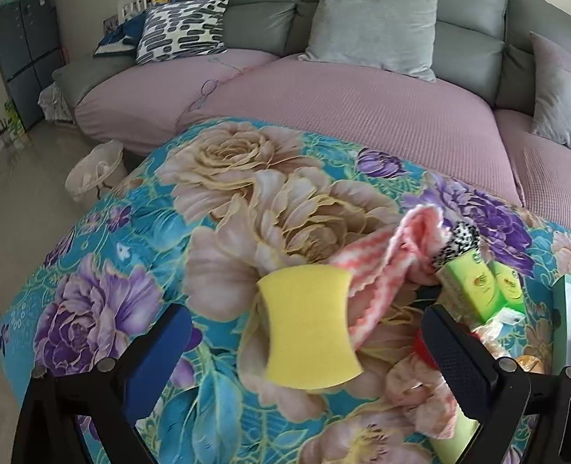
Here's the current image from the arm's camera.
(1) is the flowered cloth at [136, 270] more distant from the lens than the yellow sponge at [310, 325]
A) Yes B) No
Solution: A
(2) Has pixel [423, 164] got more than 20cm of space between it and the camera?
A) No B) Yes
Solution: B
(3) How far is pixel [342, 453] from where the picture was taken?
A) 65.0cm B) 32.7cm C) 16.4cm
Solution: C
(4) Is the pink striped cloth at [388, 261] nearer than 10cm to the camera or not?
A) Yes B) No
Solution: B
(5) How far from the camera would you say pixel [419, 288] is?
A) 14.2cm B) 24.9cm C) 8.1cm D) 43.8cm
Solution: B
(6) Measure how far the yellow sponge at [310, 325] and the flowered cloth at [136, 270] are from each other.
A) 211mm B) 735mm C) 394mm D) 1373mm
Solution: A
